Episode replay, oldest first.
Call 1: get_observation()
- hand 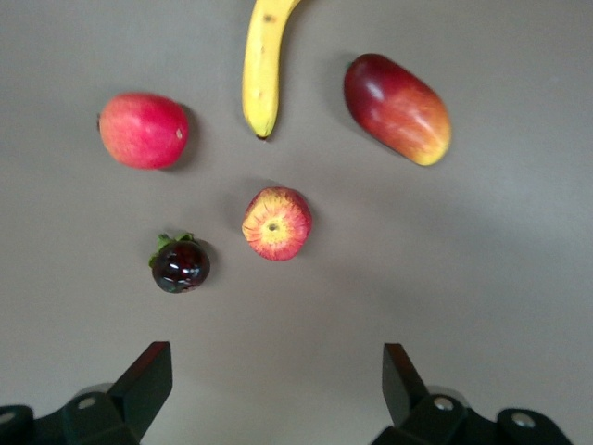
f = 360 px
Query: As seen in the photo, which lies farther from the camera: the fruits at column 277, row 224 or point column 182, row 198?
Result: Point column 182, row 198
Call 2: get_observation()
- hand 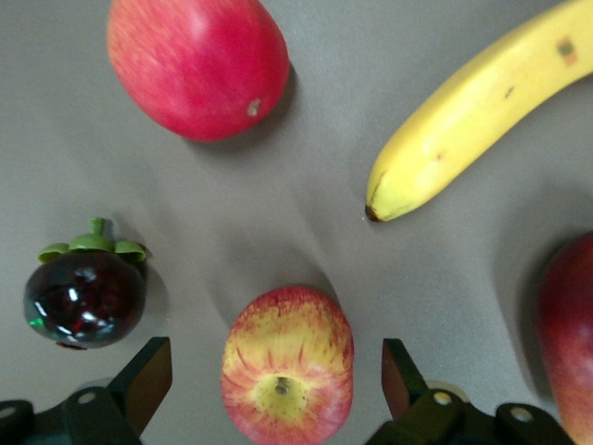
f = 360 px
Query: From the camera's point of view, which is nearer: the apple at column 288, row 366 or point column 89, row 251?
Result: The apple at column 288, row 366
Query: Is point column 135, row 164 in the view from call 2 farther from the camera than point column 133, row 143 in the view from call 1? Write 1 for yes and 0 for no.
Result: 0
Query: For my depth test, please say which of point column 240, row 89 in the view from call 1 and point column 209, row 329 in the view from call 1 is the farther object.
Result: Point column 209, row 329 in the view from call 1
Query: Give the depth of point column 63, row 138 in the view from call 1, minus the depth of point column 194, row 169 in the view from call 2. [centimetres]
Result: 18.1 centimeters
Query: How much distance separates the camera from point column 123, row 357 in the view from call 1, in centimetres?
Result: 47.5 centimeters
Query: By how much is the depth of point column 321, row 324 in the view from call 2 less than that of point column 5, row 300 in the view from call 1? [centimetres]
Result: 29.1 centimeters
